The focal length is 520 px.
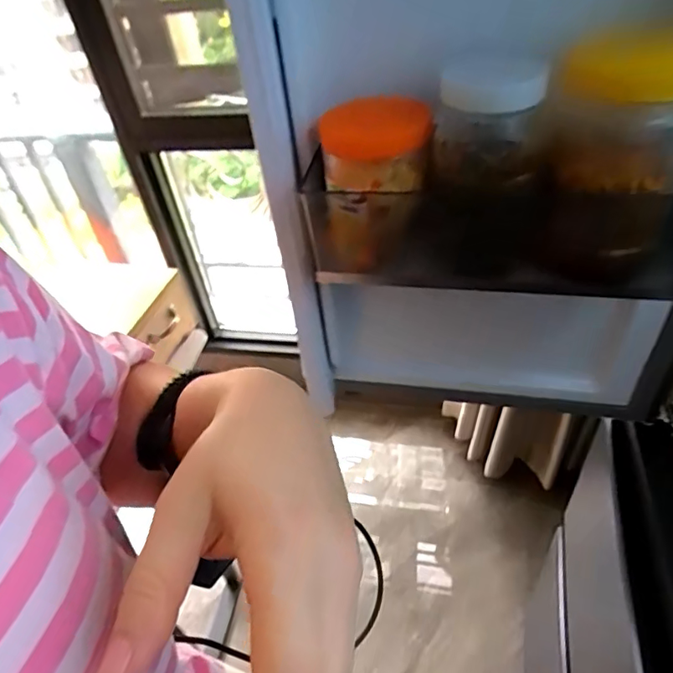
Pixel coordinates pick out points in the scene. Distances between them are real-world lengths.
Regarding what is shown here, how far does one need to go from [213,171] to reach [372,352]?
1.064 meters

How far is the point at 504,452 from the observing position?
1.533m

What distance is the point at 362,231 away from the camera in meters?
0.421

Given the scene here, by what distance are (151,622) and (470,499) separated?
1511 mm

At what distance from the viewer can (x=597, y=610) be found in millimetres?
983

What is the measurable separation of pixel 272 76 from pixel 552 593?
1395mm

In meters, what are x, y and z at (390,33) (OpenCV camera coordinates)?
(0.043, -0.240, 0.412)

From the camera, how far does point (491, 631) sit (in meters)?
1.349

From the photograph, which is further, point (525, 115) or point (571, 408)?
point (571, 408)

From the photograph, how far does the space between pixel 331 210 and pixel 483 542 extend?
1.324 m

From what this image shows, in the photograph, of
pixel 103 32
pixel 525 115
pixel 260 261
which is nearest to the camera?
pixel 525 115

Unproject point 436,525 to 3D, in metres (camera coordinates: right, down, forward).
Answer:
(0.290, 0.547, 1.506)

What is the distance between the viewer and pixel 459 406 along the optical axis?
1.634 m

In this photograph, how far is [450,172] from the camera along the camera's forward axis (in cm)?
36.9

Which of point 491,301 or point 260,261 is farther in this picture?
point 260,261

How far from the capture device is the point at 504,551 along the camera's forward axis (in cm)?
142.9

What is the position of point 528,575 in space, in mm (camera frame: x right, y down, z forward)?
(506, 630, 1371)

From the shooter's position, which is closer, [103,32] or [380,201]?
[380,201]

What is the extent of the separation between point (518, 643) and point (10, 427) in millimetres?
1456

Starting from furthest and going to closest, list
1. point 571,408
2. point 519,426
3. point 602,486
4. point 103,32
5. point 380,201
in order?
1. point 519,426
2. point 103,32
3. point 602,486
4. point 571,408
5. point 380,201

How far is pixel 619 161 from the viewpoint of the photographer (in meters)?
0.349

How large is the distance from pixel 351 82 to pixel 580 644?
1.067 m

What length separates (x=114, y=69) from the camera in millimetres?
1148
